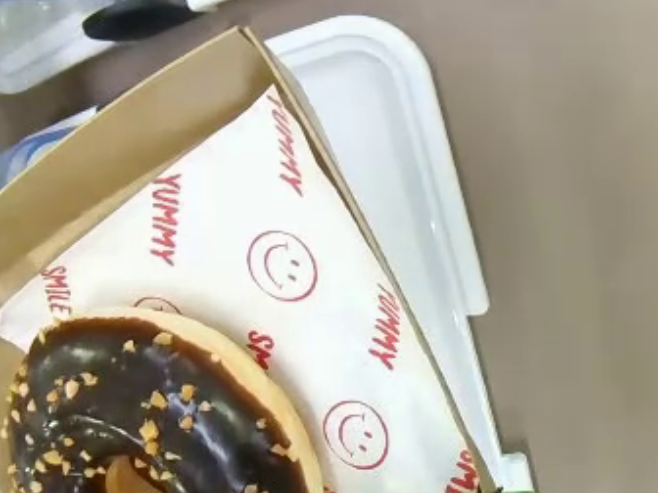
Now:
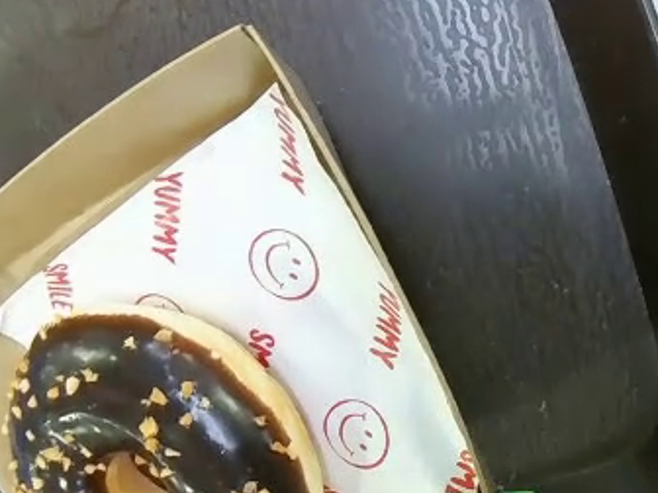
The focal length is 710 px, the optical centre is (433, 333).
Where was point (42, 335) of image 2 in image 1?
moved
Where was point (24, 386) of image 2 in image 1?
moved
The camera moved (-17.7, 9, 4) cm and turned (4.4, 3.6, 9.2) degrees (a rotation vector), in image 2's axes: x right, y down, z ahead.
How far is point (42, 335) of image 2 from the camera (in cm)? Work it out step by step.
In image 1: it moved, so can't triangulate
Estimated depth ≈ 15.5 cm
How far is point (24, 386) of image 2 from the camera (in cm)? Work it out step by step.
In image 1: it moved, so can't triangulate
Estimated depth ≈ 15.6 cm
